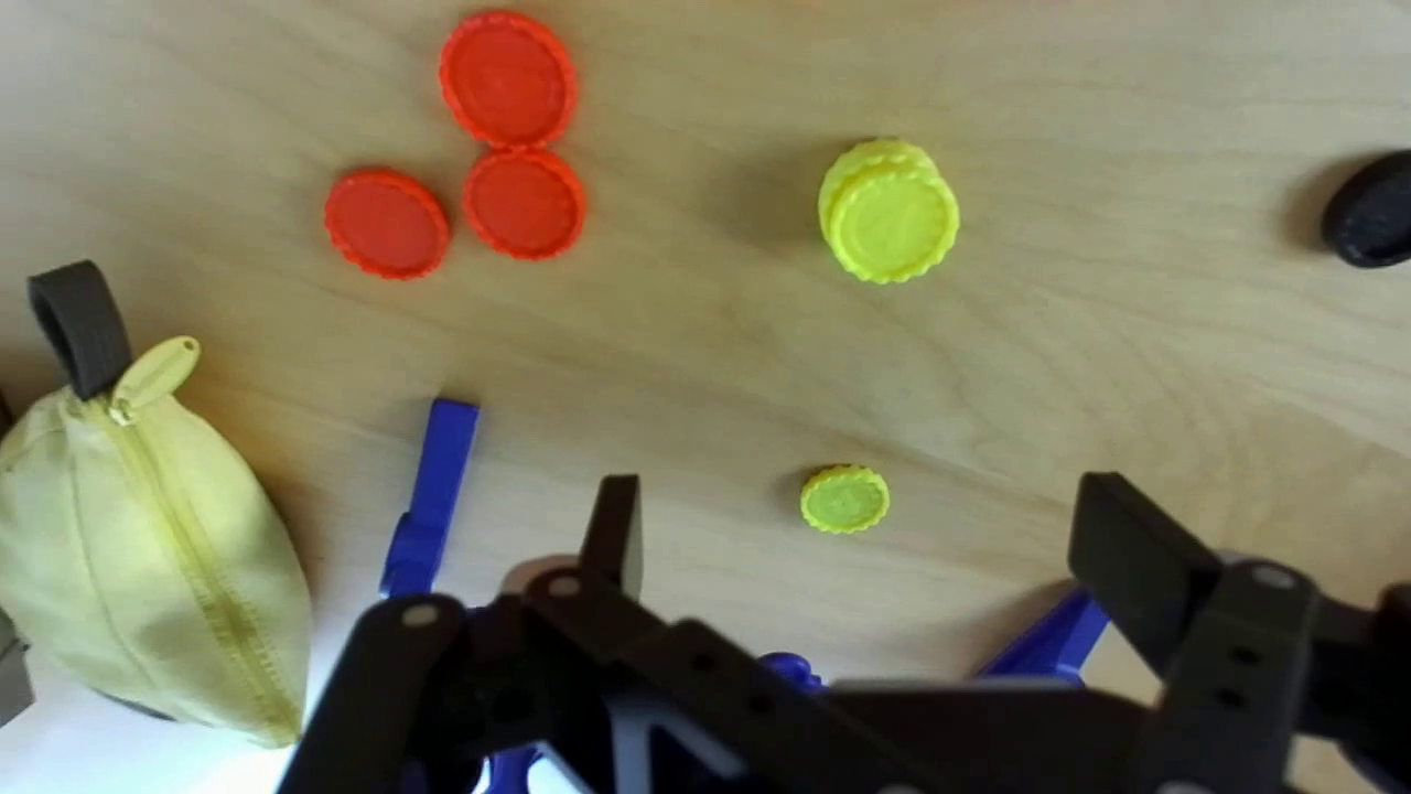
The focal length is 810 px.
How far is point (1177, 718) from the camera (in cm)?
8.0
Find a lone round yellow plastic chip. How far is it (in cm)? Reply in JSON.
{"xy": [844, 499], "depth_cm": 29.5}
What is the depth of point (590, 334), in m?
0.253
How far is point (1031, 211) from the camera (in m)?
0.221
